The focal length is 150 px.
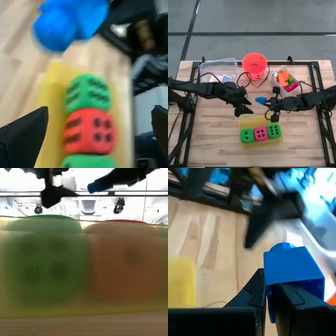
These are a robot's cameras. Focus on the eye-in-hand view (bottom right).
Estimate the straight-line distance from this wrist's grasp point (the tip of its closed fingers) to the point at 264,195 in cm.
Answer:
13.6

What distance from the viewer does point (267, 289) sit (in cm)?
8.3

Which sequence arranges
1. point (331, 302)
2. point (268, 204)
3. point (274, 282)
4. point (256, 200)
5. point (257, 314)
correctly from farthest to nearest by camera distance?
point (256, 200)
point (331, 302)
point (268, 204)
point (274, 282)
point (257, 314)

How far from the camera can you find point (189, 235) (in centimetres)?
42.2

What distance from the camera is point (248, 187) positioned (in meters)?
0.526

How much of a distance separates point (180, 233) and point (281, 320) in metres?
0.407

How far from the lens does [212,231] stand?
466 millimetres

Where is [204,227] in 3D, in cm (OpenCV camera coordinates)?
(-14.6, -7.5, 46.7)

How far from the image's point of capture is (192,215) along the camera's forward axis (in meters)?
0.488

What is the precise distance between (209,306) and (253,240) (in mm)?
205

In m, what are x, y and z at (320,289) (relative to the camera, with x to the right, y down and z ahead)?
(0.038, 0.021, 0.083)

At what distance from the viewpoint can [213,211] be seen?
0.540 m

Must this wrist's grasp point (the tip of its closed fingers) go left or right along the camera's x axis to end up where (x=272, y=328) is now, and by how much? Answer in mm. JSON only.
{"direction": "right", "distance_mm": 31}

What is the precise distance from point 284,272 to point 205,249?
349 millimetres

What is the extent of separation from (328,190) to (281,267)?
4.272 meters

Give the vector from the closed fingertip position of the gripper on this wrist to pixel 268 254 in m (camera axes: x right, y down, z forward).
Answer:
(-0.001, -0.016, 0.002)

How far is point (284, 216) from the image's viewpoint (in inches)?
7.64

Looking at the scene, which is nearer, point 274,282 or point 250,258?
point 274,282

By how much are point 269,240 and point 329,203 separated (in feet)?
12.120

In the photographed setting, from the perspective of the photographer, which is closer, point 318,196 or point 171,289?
point 171,289

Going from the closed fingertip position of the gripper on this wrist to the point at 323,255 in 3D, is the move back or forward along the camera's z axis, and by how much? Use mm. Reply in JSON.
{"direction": "forward", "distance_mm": 216}

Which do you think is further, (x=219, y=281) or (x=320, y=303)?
(x=219, y=281)

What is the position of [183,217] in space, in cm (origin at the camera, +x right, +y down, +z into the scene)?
(-20.9, -10.4, 46.5)

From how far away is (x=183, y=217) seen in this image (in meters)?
0.466

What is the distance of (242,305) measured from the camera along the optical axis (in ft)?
0.199

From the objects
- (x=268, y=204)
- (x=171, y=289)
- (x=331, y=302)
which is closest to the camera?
(x=268, y=204)

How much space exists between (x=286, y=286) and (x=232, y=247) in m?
0.378
